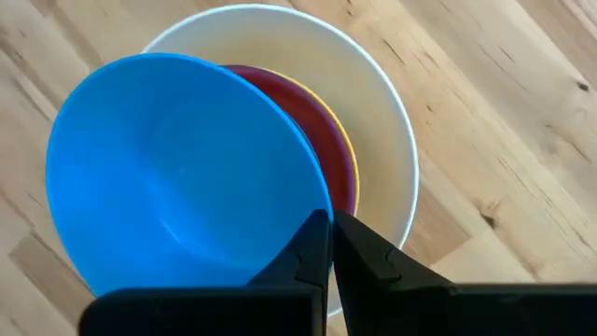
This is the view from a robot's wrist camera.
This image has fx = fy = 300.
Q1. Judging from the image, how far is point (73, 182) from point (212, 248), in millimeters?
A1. ~62 mm

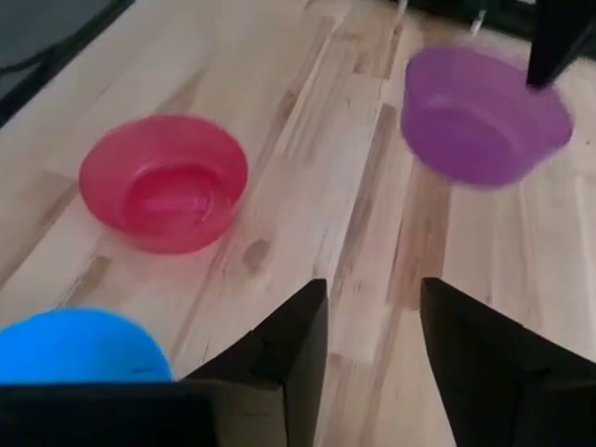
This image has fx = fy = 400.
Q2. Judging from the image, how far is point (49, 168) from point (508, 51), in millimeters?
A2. ~550 mm

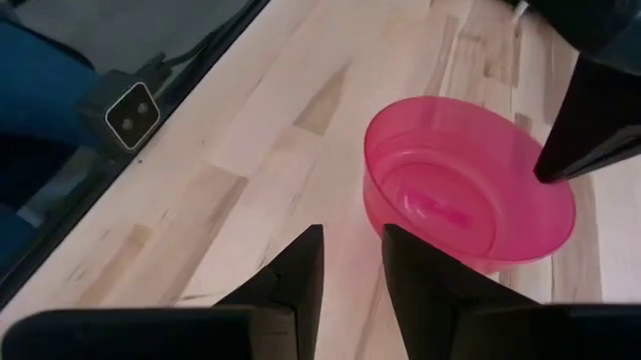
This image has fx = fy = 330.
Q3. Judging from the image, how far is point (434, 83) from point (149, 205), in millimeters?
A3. ~310 mm

